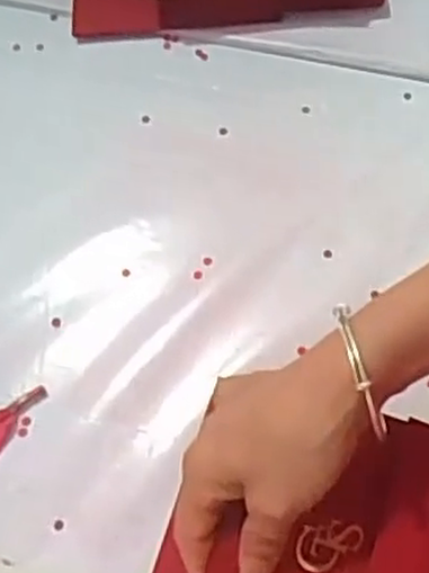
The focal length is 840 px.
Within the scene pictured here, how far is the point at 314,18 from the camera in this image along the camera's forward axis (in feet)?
1.773

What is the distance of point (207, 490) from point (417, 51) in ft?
1.049

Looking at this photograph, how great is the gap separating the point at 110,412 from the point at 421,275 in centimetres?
20.6

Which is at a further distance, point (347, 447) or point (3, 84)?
point (3, 84)

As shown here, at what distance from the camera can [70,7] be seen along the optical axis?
574mm

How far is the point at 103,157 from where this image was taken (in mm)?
538

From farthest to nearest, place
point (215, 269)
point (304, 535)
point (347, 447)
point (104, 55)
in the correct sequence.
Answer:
1. point (104, 55)
2. point (215, 269)
3. point (304, 535)
4. point (347, 447)

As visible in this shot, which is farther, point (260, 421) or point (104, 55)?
point (104, 55)

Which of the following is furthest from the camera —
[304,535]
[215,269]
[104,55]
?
[104,55]

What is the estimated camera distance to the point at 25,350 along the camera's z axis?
1.625ft

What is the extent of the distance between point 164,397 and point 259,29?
0.250 m

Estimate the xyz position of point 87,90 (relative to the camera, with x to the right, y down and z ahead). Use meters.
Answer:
(-0.082, -0.129, 0.558)

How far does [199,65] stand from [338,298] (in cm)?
18.7

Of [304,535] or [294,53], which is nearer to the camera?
[304,535]

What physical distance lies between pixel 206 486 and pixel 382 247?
194 millimetres

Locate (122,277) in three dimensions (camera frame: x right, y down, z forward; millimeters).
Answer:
(-53, -6, 504)

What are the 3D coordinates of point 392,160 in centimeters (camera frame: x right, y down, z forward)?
(11.1, -7.9, 51.1)

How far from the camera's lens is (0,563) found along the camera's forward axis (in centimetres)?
45.4

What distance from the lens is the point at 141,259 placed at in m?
0.506

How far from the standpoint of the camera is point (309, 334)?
1.560 ft

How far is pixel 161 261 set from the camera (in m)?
0.502

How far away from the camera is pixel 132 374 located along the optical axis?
1.573 feet

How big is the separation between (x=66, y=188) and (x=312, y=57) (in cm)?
17.9
